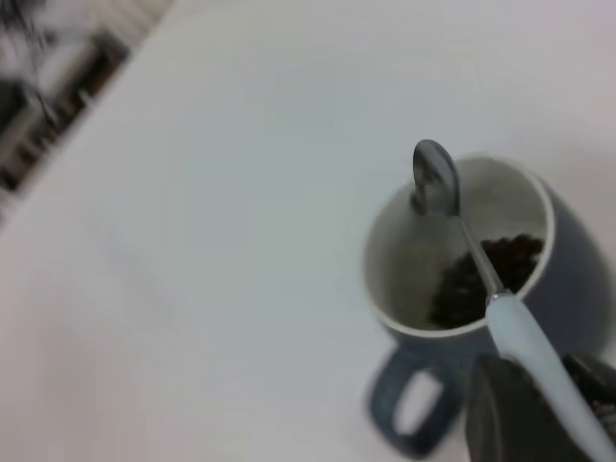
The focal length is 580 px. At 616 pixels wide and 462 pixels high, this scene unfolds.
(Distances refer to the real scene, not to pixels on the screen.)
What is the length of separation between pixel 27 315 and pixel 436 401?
43.4 centimetres

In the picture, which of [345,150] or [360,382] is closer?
[360,382]

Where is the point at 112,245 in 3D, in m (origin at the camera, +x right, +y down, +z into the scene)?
(-0.172, 0.009, 0.529)

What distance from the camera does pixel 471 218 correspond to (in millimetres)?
251

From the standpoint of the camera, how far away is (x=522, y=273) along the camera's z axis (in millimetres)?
237

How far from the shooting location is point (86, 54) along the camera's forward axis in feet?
3.504

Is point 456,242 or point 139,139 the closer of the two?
point 456,242

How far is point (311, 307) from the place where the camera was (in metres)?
0.360

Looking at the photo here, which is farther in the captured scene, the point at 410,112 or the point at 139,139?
the point at 139,139

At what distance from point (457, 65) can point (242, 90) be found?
21.3cm

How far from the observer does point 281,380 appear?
345mm

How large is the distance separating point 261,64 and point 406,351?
369 mm

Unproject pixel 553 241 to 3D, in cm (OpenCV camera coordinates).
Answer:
(8.3, 0.2, 19.6)

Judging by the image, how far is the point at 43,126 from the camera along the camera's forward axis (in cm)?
109.7

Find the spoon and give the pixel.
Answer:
(436, 178)

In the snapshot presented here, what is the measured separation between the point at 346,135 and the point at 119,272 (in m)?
0.230

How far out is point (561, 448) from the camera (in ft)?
0.289

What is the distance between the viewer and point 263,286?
1.287ft
